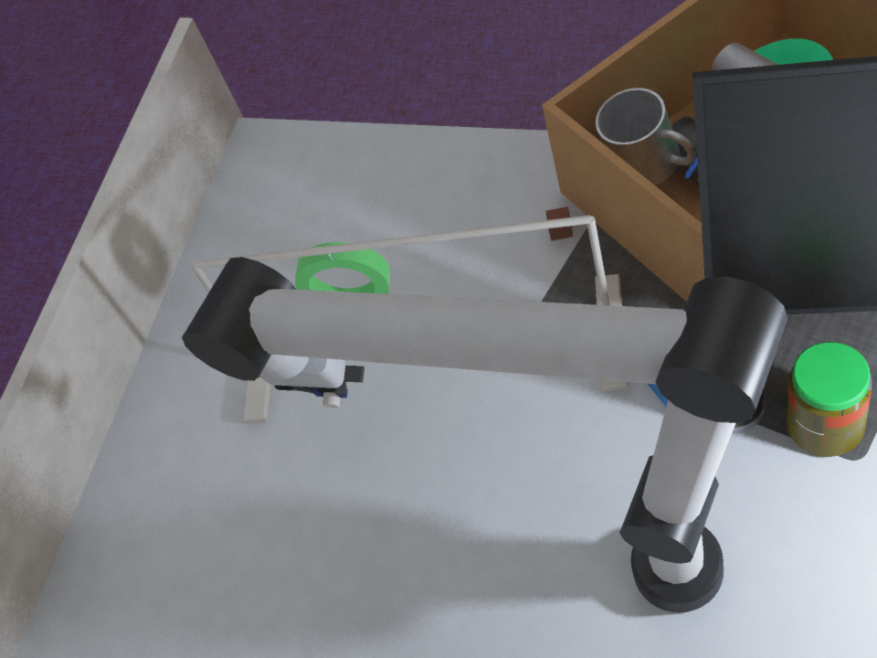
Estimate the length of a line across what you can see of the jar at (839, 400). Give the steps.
Actual size ~ 7.9 cm
Endpoints: (788, 393), (868, 405)
Size in pixels = sqrt((868 - 788)**2 + (405 - 393)**2) = 81 px
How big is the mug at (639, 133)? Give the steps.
Actual size ~ 12.0 cm
Endpoints: (614, 95), (669, 176)
Size in pixels = sqrt((669 - 614)**2 + (176 - 95)**2) = 98 px
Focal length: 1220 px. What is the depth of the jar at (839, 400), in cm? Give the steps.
Depth = focal length * actual size / size in pixels = 1220 * 7.9 / 81 = 119.0 cm
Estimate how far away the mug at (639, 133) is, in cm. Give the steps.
Depth = focal length * actual size / size in pixels = 1220 * 12.0 / 98 = 149.4 cm
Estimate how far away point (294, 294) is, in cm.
100.1
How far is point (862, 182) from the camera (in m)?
1.13
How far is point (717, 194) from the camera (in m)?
1.17
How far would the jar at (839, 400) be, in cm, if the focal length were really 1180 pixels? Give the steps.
Depth = focal length * actual size / size in pixels = 1180 * 7.9 / 81 = 115.1 cm
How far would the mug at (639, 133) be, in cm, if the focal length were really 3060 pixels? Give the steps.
Depth = focal length * actual size / size in pixels = 3060 * 12.0 / 98 = 374.7 cm
